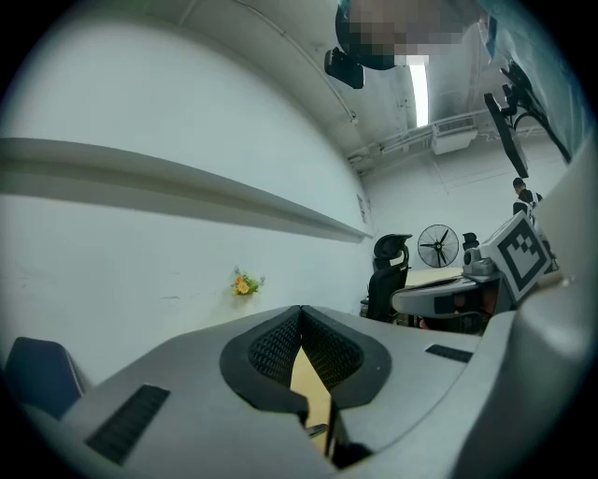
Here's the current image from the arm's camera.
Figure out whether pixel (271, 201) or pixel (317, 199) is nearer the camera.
pixel (271, 201)

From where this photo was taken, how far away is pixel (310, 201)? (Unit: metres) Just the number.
1.21

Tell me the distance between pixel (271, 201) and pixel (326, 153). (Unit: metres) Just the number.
1.43

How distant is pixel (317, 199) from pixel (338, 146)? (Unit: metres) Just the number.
2.07

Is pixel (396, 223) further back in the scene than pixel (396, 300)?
Yes

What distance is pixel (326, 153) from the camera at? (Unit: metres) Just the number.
1.83

